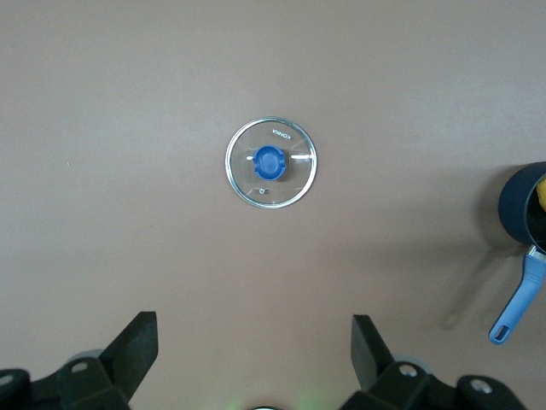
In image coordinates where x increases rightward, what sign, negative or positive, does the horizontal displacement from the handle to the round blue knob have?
negative

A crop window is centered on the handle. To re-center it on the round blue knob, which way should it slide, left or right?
left

